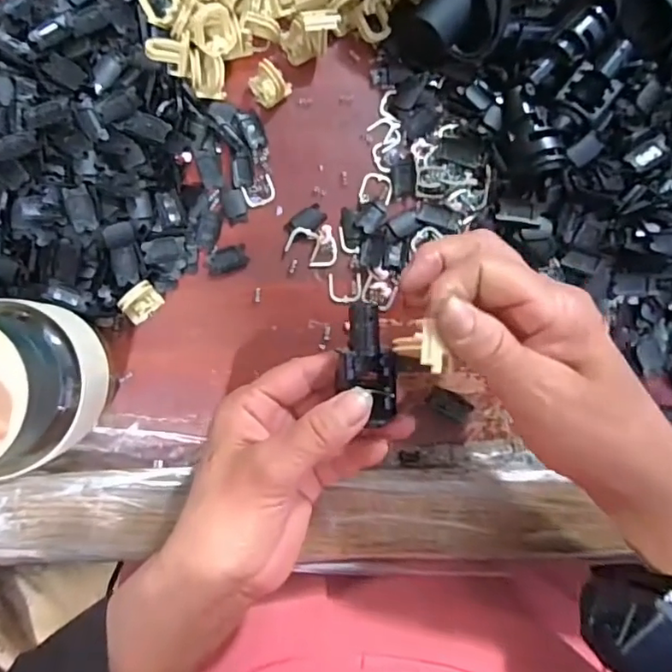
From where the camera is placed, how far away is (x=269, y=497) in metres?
0.231

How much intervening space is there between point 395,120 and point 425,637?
0.915 feet

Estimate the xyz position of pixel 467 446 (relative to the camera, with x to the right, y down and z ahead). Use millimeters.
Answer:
(71, 59, 328)

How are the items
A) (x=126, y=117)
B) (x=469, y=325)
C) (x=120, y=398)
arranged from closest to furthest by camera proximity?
(x=469, y=325) < (x=126, y=117) < (x=120, y=398)

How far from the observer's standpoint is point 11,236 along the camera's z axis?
266 mm

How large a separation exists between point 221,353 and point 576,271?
203 mm

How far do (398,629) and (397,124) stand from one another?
0.275 meters

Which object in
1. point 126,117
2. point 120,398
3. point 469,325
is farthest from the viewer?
point 120,398

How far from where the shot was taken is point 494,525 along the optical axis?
0.316 m

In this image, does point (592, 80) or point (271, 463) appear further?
point (592, 80)

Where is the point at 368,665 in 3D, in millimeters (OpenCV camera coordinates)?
(13, 154, 289)

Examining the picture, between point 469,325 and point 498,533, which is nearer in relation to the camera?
point 469,325

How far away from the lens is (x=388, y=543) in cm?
30.8

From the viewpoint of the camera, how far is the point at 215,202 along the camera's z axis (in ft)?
1.001

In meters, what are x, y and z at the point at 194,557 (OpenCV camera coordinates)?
(-0.059, 0.089, 0.232)

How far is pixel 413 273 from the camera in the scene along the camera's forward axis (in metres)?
0.247

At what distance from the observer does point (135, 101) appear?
27.2 centimetres

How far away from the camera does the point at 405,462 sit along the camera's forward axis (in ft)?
1.057

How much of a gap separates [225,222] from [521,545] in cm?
23.6

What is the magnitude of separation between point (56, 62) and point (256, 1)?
0.386 feet

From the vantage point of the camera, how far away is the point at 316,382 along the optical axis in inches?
10.44

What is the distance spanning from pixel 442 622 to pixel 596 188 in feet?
0.794

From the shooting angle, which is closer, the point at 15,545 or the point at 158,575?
the point at 158,575
